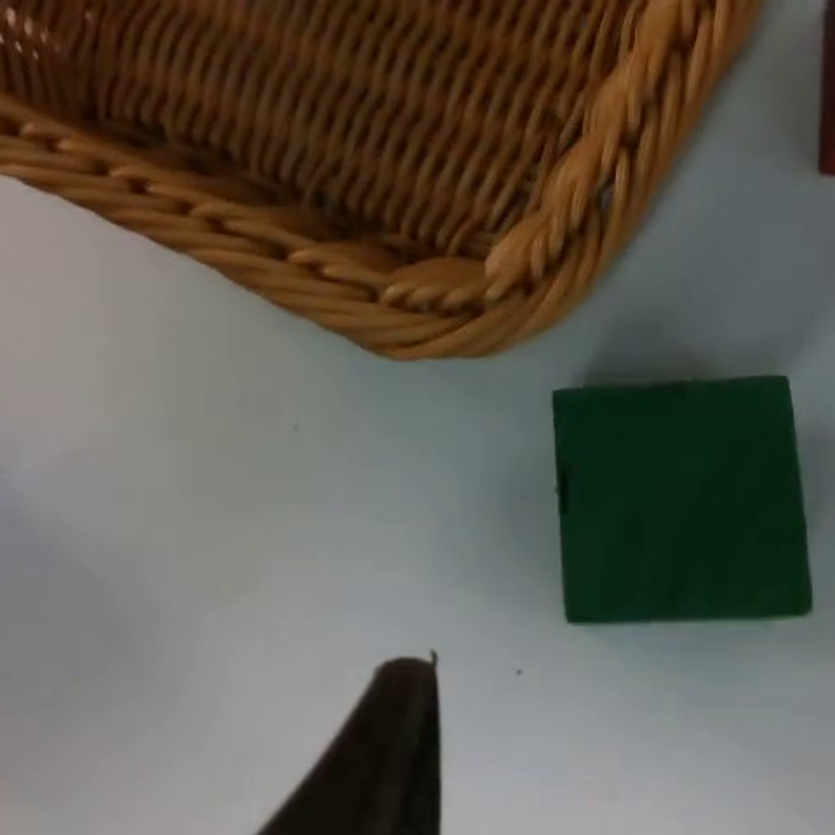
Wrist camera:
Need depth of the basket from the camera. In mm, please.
around 275 mm

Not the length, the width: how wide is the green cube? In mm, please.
around 48 mm

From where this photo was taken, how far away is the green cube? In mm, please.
around 215 mm

